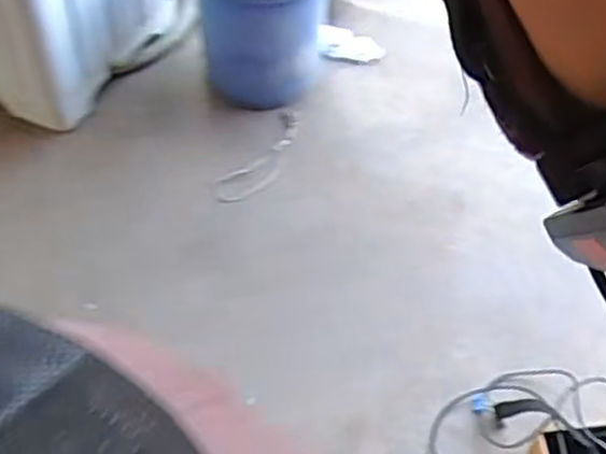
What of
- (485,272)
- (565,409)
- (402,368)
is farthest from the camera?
(485,272)

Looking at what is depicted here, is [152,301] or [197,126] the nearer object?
[152,301]

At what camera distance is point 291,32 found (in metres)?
1.58

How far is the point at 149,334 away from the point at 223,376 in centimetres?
15.0

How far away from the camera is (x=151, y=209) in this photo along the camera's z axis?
1.56m

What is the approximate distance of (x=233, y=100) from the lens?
1.75 m

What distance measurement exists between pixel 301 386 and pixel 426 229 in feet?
1.39

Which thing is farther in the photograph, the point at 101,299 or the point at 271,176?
the point at 271,176

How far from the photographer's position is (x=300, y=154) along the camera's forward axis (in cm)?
167.2

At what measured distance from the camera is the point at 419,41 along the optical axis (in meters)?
1.84

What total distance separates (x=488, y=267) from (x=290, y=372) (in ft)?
1.45

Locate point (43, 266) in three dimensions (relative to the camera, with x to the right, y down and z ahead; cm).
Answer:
(-45.3, 6.8, 141.3)

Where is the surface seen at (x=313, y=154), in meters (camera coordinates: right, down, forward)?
(0.024, -0.157, 1.688)

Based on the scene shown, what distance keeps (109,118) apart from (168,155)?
0.732 ft

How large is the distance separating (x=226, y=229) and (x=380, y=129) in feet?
1.39

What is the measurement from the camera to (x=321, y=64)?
1.86 m

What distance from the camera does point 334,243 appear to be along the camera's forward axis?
152.9 cm

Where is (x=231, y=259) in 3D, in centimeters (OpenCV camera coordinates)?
(-13.1, 6.0, 147.5)

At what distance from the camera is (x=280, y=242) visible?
1514 mm

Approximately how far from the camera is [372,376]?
134.6 cm

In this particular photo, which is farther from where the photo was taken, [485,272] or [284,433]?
[485,272]

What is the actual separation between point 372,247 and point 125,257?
46.4 centimetres

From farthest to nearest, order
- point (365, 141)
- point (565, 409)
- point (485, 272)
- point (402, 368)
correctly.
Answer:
point (365, 141) → point (485, 272) → point (402, 368) → point (565, 409)
